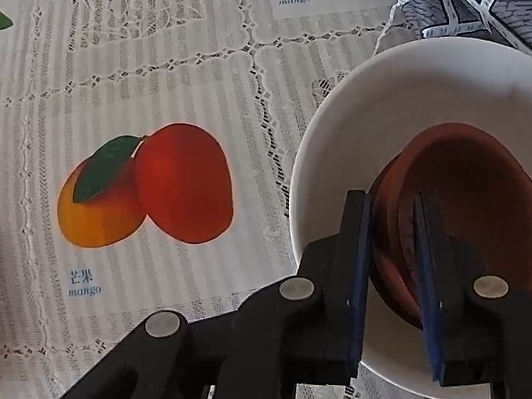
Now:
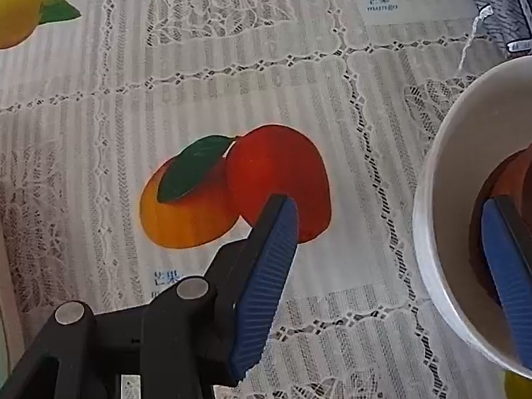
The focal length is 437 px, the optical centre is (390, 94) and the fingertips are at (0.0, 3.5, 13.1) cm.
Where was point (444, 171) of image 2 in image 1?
[324, 166]
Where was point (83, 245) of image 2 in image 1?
[10, 246]
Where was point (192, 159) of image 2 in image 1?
[103, 159]
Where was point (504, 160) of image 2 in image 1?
[400, 151]
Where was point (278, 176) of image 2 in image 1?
[181, 174]
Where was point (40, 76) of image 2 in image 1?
out of view
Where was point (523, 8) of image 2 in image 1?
out of view
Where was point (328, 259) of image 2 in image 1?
[231, 257]
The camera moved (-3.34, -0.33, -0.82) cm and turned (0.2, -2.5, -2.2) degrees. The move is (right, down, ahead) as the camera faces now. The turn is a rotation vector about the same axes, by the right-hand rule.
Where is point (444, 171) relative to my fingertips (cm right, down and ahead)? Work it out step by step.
Match in image 1: (324, 166)
Lens distortion: small
Without the rotation = (324, 166) rotated by (-0.2, 2.5, 2.2) degrees = (341, 165)
Parallax in x = 341 - 444 = -103 px
Pixels from centre = 341 - 390 = -49 px
Depth = (focal length · move right - pixels from centre · move ahead) / parallax = (437 · (-3.34) - (-49) · (-0.82)) / (-103) = (-1459.58 - 40.18) / (-103) = -1499.76 / (-103) = 14.6 cm
Right of the camera = (x - centre x) · depth / focal length = (444 - 390) · 14.6 / 437 = 1.8 cm
Down from the camera = (y - centre y) · depth / focal length = (171 - 94) · 14.6 / 437 = 2.6 cm
From the fingertips = (right, down, depth) - fingertips = (1.8, 2.6, 14.6) - (0.0, 3.5, 13.1) = (1.8, -0.9, 1.5) cm
Between the fingers? no
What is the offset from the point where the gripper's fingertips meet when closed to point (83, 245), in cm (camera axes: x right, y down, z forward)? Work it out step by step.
Match in image 1: (10, 246)
Lens distortion: too large to triangulate
Depth by eye ≈ 14.3 cm
Right of the camera ≈ -13.0 cm
Down from the camera ≈ 6.4 cm
From the fingertips = (right, down, depth) - fingertips = (-13.0, 6.4, 14.3) - (0.0, 3.5, 13.1) = (-13.0, 2.9, 1.2) cm
Between the fingers? no
